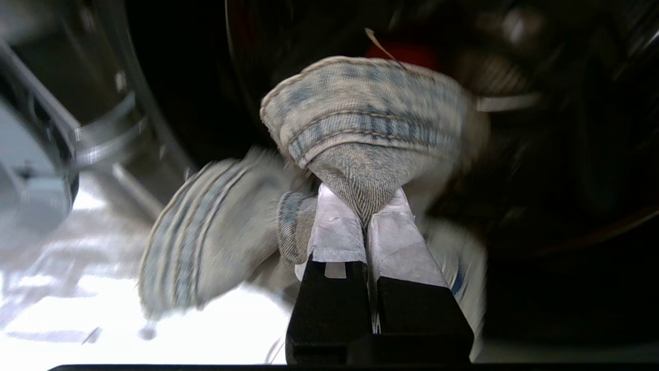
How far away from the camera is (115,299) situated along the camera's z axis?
0.67 metres

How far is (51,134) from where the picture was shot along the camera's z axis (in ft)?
0.90

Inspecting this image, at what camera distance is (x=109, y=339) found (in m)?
0.63

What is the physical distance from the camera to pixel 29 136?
26.1cm

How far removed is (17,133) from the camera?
253mm

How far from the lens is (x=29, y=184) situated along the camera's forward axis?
292 mm

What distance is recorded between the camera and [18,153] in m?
0.27

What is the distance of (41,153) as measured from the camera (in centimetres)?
27.6
